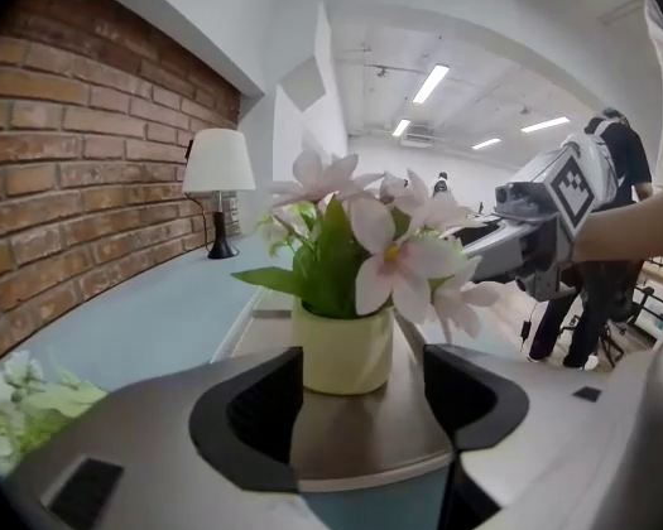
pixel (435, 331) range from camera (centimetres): 20
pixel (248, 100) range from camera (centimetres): 68
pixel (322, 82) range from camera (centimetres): 80
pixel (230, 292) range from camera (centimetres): 34
